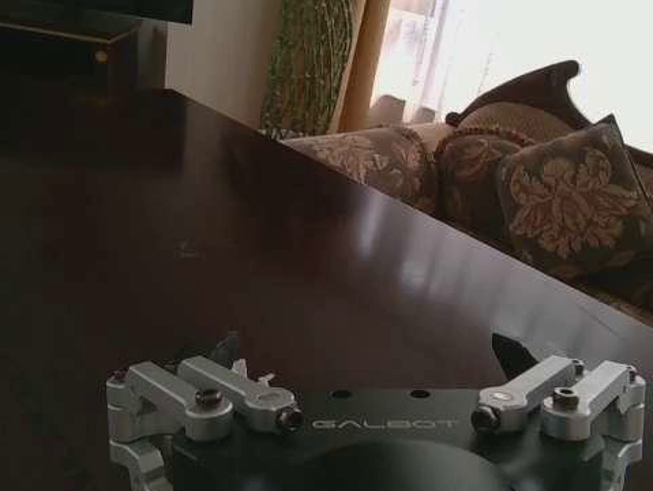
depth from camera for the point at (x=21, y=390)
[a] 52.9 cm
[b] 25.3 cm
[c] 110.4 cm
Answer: [b] 25.3 cm
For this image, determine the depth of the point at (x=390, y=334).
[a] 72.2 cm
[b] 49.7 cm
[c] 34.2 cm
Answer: [c] 34.2 cm
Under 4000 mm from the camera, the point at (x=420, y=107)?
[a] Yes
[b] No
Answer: [a] Yes
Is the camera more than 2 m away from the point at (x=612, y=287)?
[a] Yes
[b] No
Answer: [b] No
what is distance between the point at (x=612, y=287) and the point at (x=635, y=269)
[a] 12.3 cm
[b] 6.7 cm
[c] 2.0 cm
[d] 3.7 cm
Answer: [b] 6.7 cm
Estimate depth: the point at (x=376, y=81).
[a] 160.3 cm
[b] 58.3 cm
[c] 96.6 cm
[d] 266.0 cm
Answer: [d] 266.0 cm
